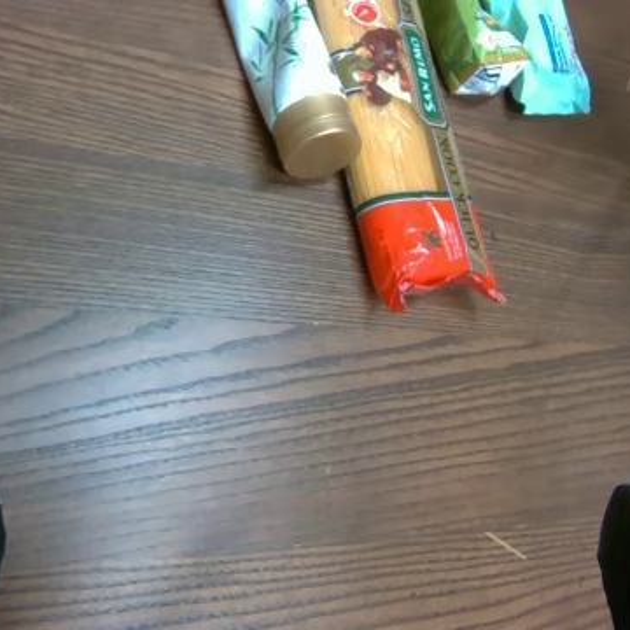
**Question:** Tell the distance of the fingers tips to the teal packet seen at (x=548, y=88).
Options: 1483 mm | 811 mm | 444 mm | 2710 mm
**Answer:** 444 mm

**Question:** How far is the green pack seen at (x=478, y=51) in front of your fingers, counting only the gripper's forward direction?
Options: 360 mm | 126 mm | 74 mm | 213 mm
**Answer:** 360 mm

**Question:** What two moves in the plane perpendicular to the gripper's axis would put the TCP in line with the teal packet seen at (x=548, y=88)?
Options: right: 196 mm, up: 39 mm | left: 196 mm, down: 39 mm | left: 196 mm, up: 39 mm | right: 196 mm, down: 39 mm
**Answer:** right: 196 mm, up: 39 mm

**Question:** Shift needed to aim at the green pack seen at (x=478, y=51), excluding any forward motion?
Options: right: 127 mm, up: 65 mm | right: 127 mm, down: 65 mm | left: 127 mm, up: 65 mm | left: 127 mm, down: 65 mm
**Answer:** right: 127 mm, up: 65 mm

